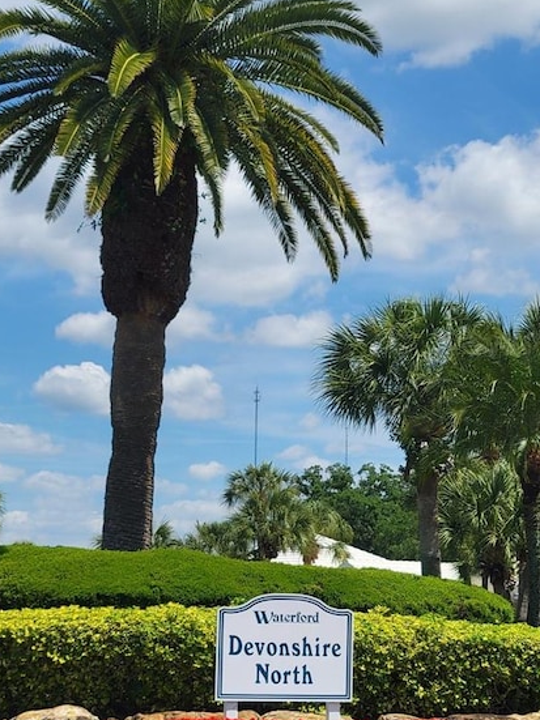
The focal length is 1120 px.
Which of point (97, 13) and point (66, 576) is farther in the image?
point (97, 13)

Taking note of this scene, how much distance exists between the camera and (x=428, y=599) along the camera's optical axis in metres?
15.0

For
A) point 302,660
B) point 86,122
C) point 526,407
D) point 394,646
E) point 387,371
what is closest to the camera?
point 302,660

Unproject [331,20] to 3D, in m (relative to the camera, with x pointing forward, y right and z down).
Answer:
(17.84, 0.97, -5.34)

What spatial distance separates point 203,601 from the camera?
1341 centimetres

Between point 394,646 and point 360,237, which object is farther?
point 360,237

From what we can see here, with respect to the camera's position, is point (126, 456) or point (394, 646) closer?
point (394, 646)

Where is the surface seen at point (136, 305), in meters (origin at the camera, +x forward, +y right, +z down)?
(16.95, -2.01, -0.82)

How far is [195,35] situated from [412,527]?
5090 cm

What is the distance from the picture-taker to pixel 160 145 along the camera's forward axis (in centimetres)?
1524

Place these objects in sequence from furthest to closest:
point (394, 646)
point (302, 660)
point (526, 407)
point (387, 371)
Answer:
point (387, 371) > point (526, 407) > point (394, 646) > point (302, 660)

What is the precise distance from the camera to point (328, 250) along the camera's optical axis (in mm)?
18922

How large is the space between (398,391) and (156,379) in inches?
447

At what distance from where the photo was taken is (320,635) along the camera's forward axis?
32.3 ft

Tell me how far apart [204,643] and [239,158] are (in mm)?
8727

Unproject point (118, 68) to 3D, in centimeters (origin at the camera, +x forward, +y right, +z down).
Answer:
(1517, -202, -389)

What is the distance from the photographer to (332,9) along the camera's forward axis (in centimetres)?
1774

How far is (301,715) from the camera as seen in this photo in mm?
10596

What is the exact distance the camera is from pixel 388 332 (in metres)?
27.9

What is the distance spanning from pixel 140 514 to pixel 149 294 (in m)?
3.32

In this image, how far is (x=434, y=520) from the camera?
2621 cm

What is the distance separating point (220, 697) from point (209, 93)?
10.3m

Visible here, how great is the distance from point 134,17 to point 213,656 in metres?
9.83
